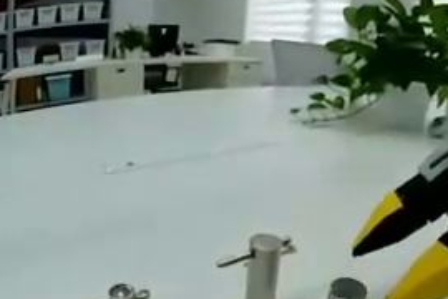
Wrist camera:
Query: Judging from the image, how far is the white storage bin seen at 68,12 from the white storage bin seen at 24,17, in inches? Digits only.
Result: 25.8
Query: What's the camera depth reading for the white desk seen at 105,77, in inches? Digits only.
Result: 99.0
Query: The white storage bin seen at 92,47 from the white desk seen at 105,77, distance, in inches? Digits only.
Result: 89.7
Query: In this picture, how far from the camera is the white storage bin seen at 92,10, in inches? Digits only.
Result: 158.1
